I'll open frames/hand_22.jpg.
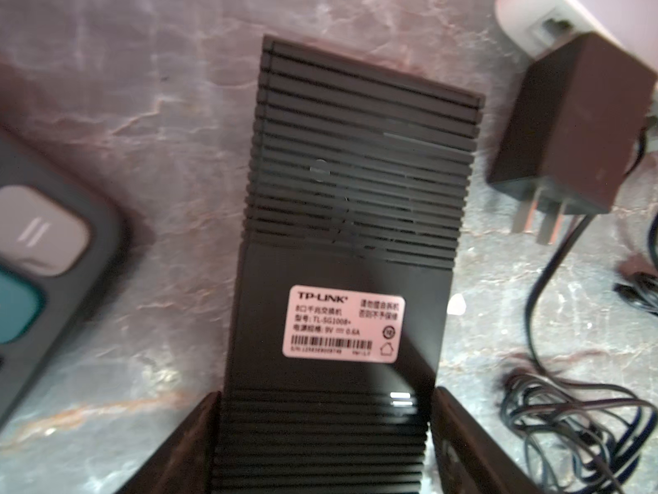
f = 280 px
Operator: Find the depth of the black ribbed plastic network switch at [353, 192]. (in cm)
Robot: 7.9
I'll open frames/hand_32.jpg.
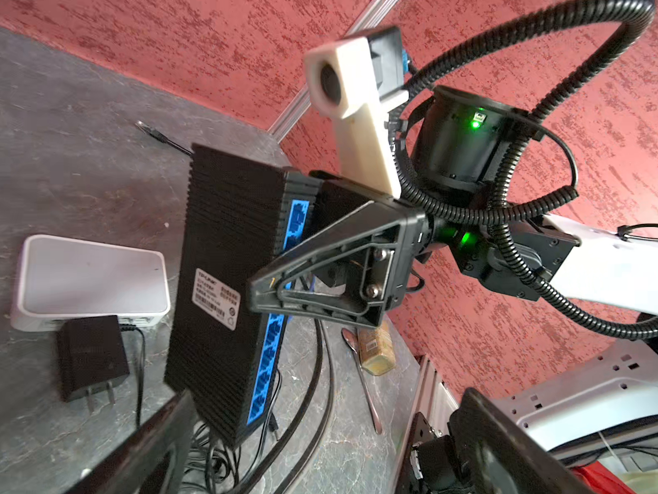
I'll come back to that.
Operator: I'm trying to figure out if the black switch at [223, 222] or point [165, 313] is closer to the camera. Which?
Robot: black switch at [223, 222]
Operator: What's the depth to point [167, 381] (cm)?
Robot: 16.5
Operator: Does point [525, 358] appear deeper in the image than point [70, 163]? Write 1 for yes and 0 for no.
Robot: 1
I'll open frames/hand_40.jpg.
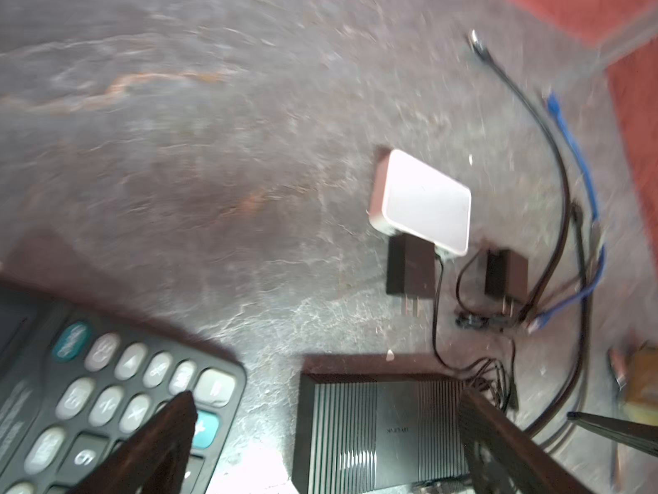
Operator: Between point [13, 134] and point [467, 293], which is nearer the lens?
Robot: point [13, 134]
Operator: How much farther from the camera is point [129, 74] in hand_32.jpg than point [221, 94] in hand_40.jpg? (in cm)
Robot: 26.1
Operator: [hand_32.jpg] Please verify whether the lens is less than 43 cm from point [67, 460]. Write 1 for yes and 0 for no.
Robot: 1
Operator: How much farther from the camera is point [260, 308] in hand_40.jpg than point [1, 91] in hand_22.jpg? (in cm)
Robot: 12.2
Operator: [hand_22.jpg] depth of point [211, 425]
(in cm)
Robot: 8.2
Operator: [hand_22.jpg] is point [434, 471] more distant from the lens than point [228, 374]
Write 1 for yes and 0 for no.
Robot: 1
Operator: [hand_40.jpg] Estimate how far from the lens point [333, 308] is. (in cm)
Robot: 23.1
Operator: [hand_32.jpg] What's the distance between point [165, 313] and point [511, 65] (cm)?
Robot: 76.0
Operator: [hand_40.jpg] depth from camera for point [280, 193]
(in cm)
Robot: 22.9
